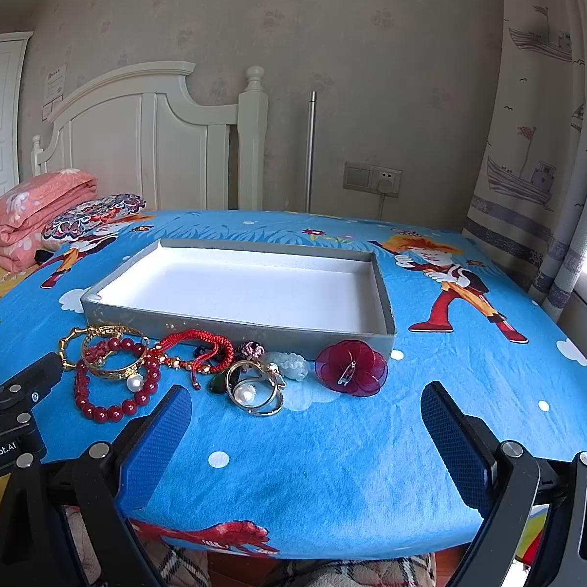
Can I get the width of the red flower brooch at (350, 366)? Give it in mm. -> approx. 49 mm
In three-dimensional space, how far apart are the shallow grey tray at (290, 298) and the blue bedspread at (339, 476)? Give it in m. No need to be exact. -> approx. 0.19 m
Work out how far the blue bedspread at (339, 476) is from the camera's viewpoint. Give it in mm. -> approx. 152 mm
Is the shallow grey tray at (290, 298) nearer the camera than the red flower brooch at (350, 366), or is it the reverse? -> the red flower brooch
